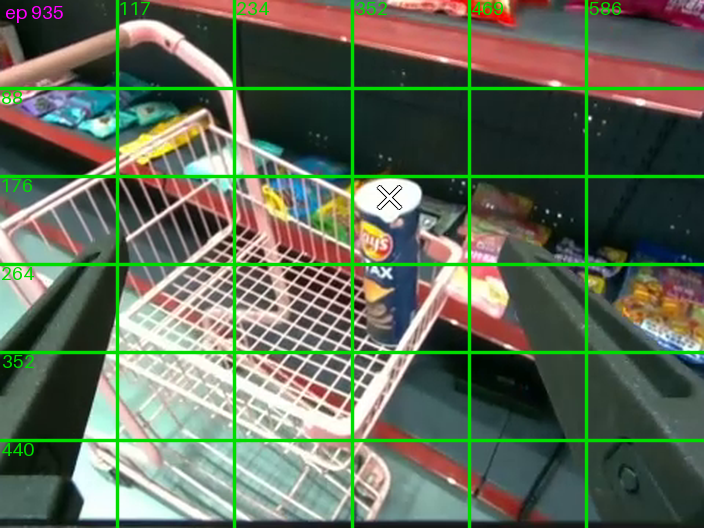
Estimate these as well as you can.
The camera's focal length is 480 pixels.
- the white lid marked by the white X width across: 7 cm
